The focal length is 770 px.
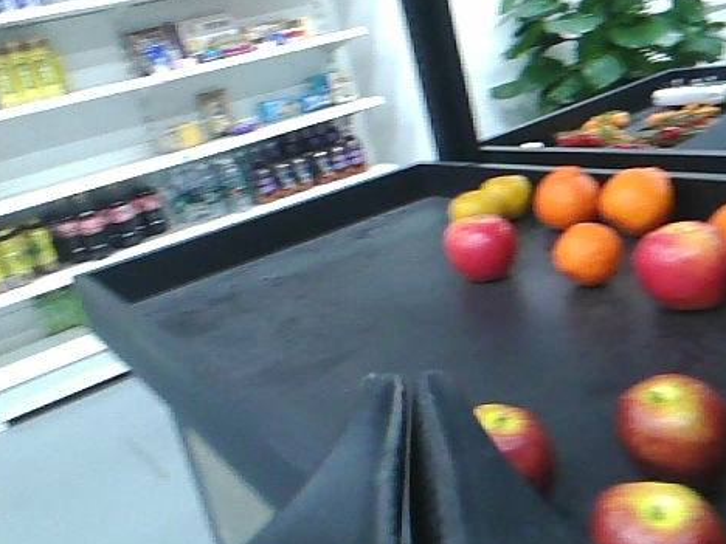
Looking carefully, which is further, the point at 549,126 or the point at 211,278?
the point at 549,126

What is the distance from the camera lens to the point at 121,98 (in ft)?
9.979

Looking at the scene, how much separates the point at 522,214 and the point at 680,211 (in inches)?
10.65

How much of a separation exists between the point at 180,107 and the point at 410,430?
3.225m

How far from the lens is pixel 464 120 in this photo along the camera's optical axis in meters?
1.515

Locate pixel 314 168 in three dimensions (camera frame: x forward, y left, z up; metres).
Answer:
(3.205, 0.205, 0.434)

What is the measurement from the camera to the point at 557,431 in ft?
2.125

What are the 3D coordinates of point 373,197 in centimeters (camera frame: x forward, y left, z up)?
(151.9, -1.9, 14.8)

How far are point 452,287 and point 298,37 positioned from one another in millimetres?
2331

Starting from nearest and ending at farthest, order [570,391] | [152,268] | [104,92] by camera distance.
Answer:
[570,391]
[152,268]
[104,92]

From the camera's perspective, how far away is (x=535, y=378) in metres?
0.745

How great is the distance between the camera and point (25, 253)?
279.6 centimetres

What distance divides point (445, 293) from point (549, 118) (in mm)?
850

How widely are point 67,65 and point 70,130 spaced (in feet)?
0.791

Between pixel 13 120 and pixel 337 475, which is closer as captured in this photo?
pixel 337 475

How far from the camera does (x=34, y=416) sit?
272.2cm

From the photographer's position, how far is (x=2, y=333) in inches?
116.72

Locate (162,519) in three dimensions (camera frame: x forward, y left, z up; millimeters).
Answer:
(1926, 483, -599)

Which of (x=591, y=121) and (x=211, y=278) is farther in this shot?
(x=591, y=121)

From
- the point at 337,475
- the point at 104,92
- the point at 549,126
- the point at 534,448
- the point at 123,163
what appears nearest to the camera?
the point at 337,475

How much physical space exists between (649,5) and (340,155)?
1.332 metres

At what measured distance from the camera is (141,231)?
9.805ft

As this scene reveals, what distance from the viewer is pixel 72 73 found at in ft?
9.627
